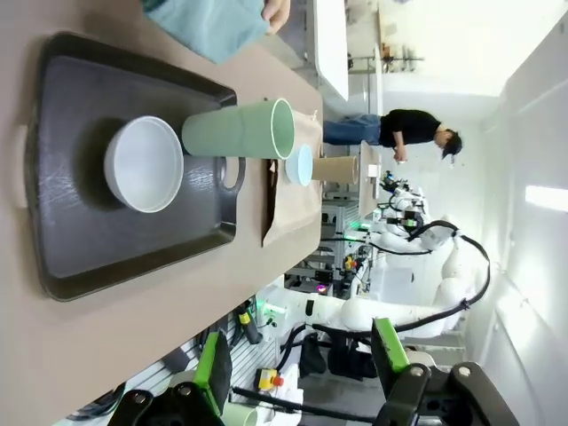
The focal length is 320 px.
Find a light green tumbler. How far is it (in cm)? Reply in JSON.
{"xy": [255, 130], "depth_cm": 45.4}
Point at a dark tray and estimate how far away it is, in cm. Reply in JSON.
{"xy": [95, 243], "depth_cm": 37.4}
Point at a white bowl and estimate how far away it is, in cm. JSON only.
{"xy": [145, 155], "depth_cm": 41.3}
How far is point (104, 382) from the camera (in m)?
0.391
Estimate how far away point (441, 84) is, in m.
4.389
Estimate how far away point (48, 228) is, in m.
0.299
